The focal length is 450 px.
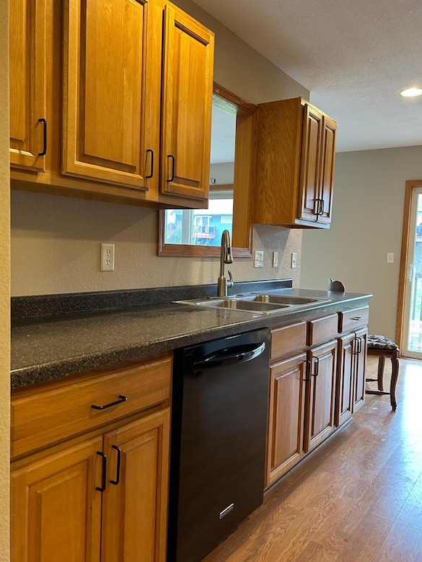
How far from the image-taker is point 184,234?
5.48 m

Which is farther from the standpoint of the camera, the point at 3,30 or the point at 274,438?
the point at 274,438

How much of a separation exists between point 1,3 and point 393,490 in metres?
2.52

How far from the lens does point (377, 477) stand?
94.6 inches

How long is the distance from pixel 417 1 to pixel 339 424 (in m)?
2.41

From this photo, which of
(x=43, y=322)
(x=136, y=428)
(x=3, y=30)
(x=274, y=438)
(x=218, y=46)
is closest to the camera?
(x=3, y=30)

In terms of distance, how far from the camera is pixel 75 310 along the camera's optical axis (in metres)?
1.80

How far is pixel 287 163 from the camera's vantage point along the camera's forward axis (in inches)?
113

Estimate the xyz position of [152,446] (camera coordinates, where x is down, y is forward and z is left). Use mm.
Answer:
(503, 1364, 177)

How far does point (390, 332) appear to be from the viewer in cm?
535

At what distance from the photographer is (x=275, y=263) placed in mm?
3354

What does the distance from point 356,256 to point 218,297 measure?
356cm

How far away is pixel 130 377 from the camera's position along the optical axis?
49.7 inches

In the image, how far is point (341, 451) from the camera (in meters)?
2.73

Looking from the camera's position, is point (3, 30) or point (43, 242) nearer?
point (3, 30)

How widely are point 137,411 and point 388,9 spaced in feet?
7.79

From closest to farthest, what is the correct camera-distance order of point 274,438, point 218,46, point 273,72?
point 274,438 < point 218,46 < point 273,72

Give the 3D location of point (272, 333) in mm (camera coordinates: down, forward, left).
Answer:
(233, 1976, -271)

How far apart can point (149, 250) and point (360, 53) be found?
195 cm

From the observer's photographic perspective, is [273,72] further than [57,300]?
Yes

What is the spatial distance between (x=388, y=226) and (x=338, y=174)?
3.03 ft

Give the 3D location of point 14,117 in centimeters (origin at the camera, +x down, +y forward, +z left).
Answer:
(-46, 126, 55)

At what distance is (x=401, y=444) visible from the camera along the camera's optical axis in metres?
2.83
